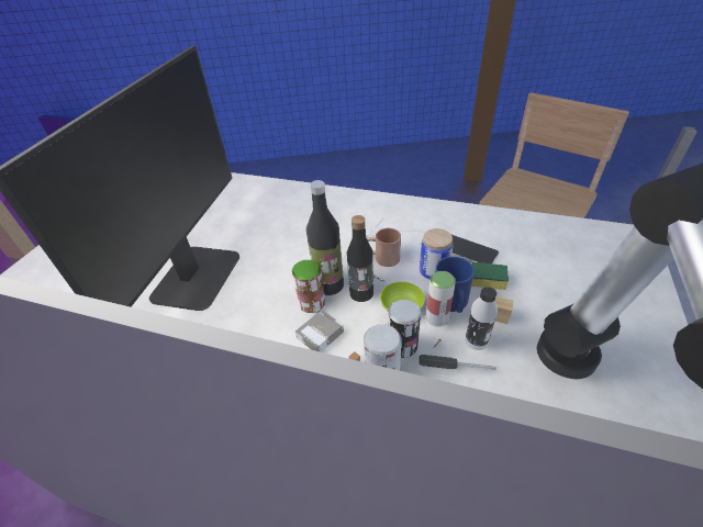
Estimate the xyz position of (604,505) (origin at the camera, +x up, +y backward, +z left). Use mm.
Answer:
(-199, -343, -208)

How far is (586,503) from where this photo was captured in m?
0.351

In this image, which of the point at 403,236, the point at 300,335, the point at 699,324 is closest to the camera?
the point at 699,324

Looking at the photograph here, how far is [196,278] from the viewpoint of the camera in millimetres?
1103

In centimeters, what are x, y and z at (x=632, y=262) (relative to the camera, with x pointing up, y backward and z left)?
(0.1, -63.5, -42.7)

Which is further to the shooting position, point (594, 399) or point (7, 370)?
point (594, 399)

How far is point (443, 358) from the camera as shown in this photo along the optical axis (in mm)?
872

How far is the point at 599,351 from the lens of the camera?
85.1cm

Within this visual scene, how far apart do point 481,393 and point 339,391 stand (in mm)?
113

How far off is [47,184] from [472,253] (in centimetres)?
93.6

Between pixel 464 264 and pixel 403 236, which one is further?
pixel 403 236

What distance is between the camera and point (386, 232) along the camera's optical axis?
1113 millimetres

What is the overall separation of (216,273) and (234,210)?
304 mm

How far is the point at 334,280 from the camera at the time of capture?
101.9cm

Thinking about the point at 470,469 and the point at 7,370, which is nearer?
the point at 470,469

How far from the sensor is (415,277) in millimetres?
1081

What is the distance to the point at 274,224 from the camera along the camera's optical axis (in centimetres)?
127.6

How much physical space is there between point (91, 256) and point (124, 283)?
0.106m

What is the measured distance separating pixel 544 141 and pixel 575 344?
1540mm

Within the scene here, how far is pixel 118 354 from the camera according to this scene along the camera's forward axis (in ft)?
1.438

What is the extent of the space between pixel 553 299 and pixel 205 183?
3.027ft

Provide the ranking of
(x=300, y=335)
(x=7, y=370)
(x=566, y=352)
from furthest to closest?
(x=300, y=335), (x=566, y=352), (x=7, y=370)

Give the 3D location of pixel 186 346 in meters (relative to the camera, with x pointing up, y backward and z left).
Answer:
(-0.075, -0.378, 0.150)
